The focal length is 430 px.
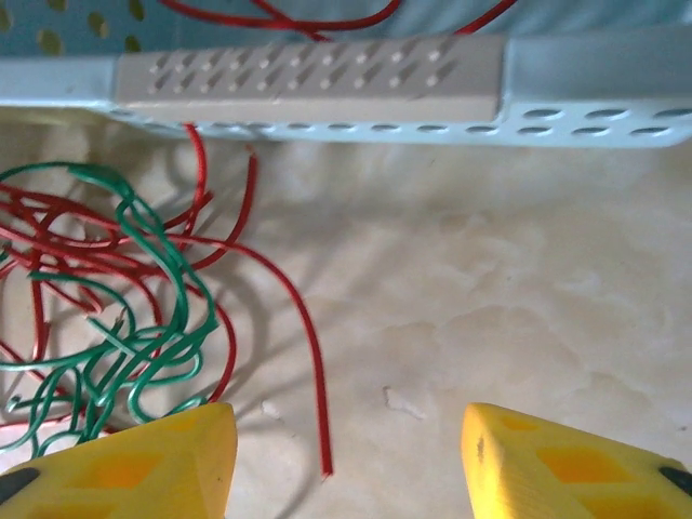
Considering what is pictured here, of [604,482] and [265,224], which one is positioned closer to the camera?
[604,482]

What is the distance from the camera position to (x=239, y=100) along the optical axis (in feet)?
0.266

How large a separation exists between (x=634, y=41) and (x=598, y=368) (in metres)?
0.106

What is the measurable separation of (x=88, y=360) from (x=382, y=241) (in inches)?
5.56

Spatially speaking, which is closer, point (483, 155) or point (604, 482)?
point (604, 482)

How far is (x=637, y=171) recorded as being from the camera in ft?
0.440

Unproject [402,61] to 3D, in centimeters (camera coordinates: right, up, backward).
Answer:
(1.0, 3.5, -7.2)

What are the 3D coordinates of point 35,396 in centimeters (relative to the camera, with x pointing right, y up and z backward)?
(-14.5, -6.1, -19.5)

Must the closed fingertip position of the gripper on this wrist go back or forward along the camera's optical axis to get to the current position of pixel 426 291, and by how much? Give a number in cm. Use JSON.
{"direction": "forward", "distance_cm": 5.9}

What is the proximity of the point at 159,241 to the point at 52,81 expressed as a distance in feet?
0.271

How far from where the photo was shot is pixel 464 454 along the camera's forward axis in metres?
0.093

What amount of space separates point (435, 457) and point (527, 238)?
83mm

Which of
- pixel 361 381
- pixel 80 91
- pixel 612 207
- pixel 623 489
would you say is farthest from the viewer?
pixel 361 381

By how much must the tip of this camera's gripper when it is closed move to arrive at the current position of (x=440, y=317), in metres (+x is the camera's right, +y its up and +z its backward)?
(0.033, 0.016, -0.058)

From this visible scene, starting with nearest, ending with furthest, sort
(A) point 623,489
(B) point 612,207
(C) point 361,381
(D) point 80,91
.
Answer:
1. (A) point 623,489
2. (D) point 80,91
3. (B) point 612,207
4. (C) point 361,381

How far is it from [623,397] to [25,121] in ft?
0.945

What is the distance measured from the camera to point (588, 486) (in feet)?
0.196

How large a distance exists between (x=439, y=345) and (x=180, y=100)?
11.2cm

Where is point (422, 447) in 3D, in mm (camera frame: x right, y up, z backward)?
(27, -65, -151)

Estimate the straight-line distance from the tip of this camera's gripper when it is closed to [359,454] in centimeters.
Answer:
7.4

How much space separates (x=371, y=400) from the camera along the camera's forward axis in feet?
0.516

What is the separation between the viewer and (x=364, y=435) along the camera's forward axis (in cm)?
15.8

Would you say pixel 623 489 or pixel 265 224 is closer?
pixel 623 489

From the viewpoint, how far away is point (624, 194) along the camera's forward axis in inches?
5.31

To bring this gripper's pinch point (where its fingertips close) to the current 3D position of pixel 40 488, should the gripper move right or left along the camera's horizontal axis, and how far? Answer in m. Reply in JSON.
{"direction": "left", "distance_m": 0.044}

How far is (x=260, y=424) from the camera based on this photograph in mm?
171

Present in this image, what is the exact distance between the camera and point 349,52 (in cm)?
7.5
